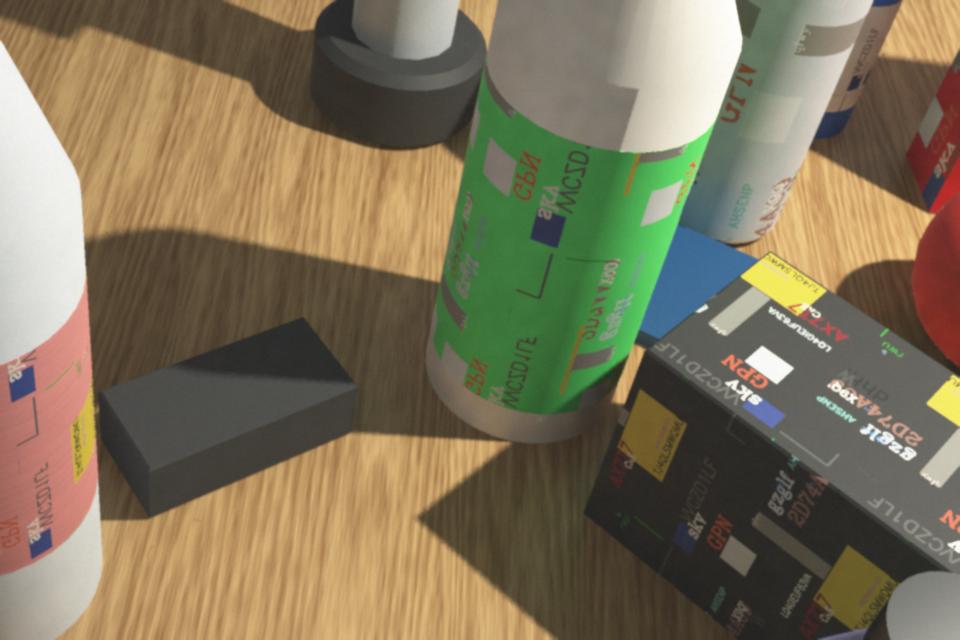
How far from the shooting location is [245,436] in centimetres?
39.3

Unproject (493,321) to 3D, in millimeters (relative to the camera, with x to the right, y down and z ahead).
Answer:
(4, 0, 405)

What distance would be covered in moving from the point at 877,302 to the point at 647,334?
105 millimetres

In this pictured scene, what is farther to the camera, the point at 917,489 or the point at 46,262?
the point at 917,489

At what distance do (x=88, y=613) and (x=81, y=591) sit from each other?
0.011 m

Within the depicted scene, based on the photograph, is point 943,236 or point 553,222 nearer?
point 553,222

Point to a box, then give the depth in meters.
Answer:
(225, 414), 0.394 meters

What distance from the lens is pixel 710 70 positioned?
34.3 cm

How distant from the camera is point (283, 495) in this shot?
40.7cm

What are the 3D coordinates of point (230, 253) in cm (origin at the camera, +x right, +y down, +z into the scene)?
(-9.0, -2.4, 47.6)

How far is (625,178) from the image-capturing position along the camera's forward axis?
1.174 feet

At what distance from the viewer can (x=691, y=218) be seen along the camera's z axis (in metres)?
0.517

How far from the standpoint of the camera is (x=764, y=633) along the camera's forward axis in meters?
0.388

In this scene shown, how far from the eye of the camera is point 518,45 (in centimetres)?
34.5

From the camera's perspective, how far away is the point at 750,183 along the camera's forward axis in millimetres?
499

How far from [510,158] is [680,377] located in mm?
76

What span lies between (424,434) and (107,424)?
0.100m

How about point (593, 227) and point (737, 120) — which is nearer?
point (593, 227)
